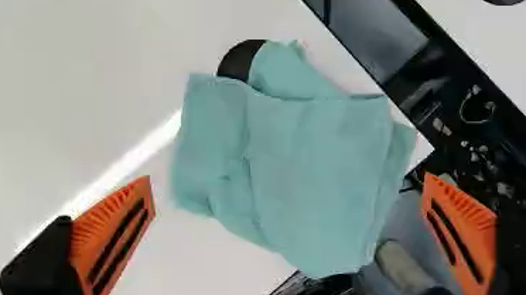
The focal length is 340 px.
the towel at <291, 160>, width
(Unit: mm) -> 246 millimeters
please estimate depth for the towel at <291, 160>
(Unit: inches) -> 13 inches
